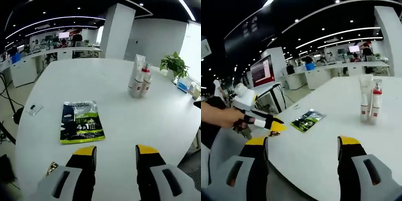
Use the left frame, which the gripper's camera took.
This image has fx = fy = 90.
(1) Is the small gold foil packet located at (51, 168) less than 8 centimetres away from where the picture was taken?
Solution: No.
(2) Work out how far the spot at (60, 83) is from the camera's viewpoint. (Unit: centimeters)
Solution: 41.4 centimetres.
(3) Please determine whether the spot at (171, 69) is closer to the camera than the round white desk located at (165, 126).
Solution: No.
